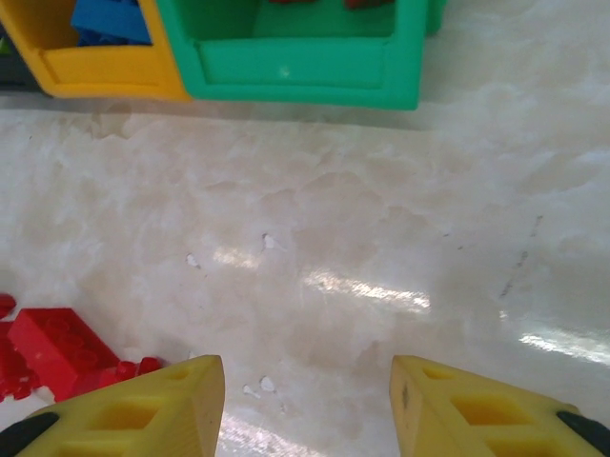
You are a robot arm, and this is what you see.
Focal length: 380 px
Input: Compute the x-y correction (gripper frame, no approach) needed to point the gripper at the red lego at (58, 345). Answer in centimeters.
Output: left by 13.9 cm; down by 7.5 cm
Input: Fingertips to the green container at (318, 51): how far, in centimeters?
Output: 13.2 cm
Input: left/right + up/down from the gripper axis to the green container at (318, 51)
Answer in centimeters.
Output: right by 0.6 cm; up by 7.3 cm
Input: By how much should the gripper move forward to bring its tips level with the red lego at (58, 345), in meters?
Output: 0.092 m
